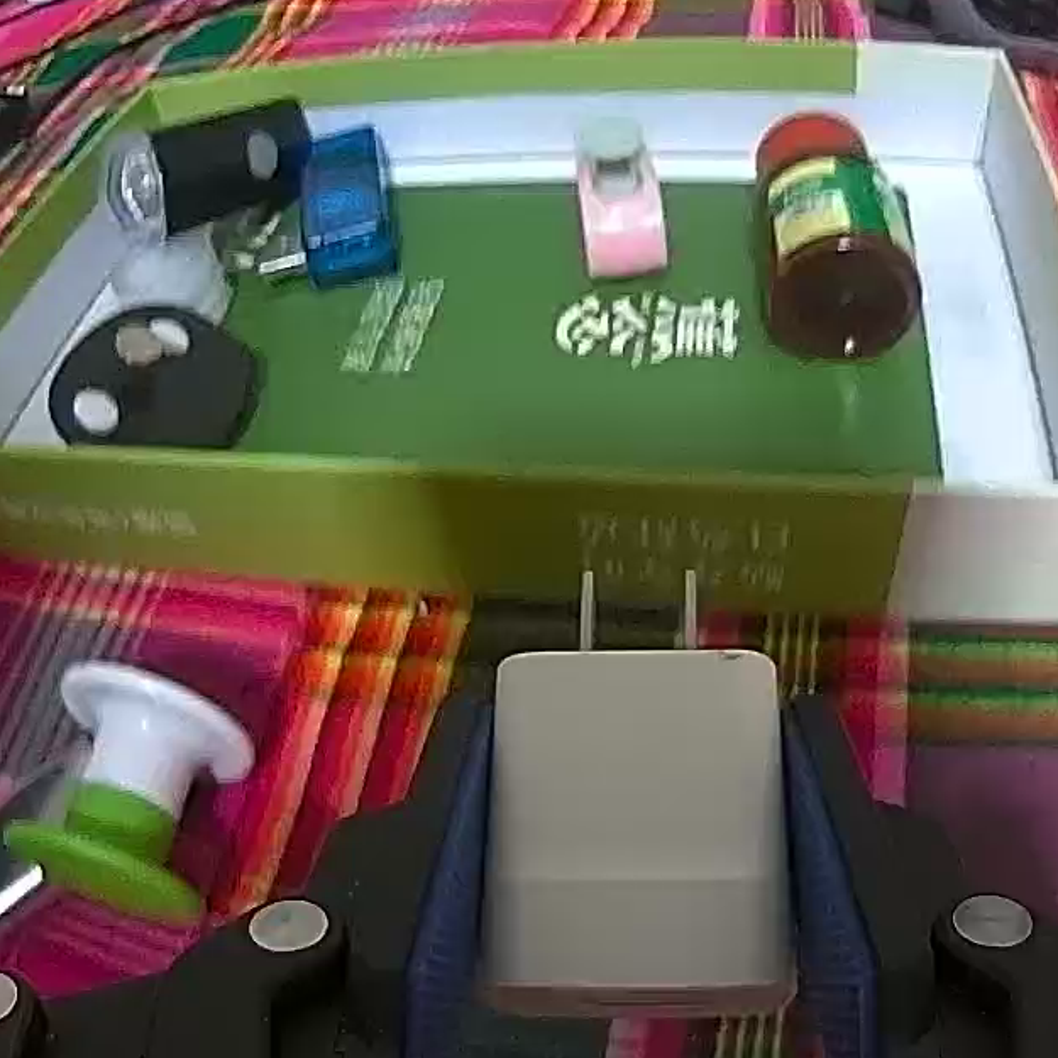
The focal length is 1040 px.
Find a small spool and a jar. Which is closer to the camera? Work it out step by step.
Small spool: pixel (158, 730), depth: about 14.2 cm
Jar: pixel (835, 247), depth: about 19.3 cm
Compare the depths: 14.2 < 19.3
Answer: small spool
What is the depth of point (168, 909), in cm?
13.2
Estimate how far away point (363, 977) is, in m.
0.07
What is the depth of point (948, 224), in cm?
24.3
